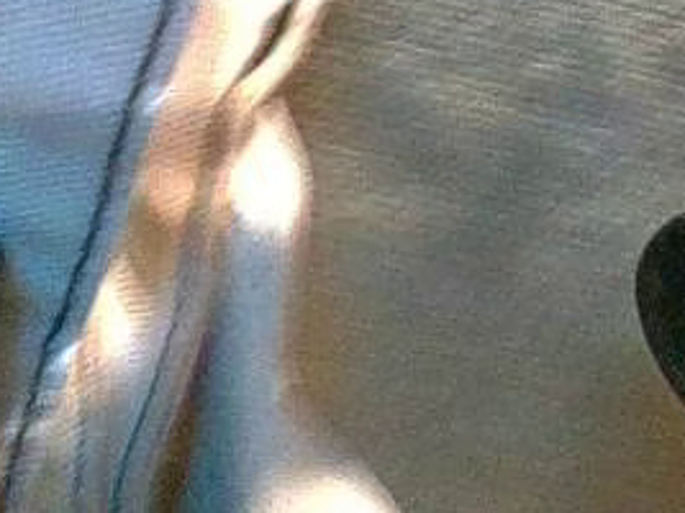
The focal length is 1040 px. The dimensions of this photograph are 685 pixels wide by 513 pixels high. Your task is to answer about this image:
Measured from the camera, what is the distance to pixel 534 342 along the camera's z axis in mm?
158

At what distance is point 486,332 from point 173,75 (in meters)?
0.073

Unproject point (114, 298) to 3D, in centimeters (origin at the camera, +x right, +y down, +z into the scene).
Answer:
(-2.5, 0.4, 10.8)

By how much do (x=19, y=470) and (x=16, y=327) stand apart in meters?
0.015

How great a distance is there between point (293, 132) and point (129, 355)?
52mm

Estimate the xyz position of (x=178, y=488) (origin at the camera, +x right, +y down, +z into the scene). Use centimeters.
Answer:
(-2.0, 2.8, 12.3)

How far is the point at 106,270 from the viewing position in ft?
0.335

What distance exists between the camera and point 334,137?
0.494 ft

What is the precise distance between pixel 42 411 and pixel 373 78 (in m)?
0.071

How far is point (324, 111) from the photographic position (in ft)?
0.490

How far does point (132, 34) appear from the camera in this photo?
94 millimetres

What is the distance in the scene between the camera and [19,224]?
0.096m

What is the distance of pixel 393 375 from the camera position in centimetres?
16.0

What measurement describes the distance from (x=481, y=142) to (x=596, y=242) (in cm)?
2.2

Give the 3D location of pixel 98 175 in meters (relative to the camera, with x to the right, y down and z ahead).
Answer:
(-0.024, -0.008, 0.097)

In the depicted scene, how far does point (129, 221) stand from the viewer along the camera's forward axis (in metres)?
0.103

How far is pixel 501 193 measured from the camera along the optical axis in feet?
0.498

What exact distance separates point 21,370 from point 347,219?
2.60 inches
